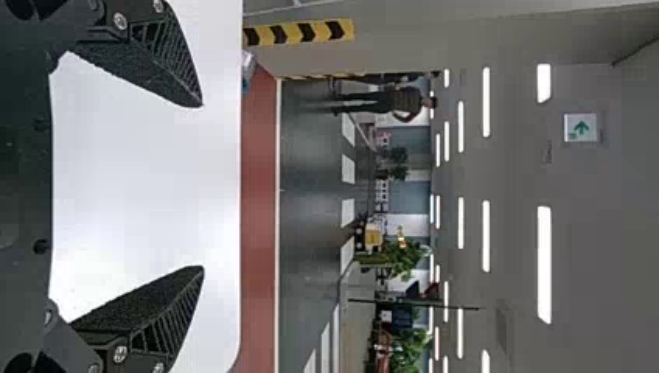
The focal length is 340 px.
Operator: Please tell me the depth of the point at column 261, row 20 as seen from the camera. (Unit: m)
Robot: Its depth is about 2.179 metres.
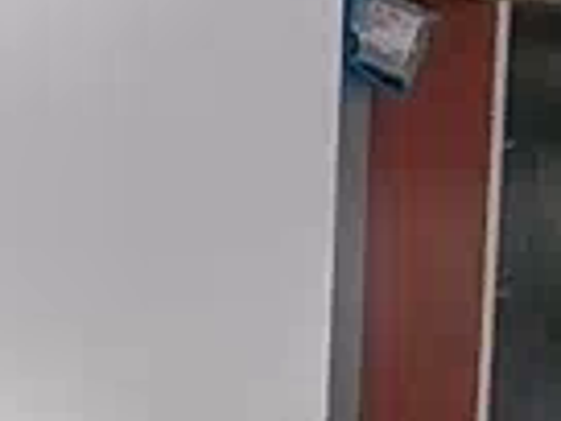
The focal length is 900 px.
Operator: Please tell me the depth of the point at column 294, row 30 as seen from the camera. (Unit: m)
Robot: Its depth is about 0.546 metres.
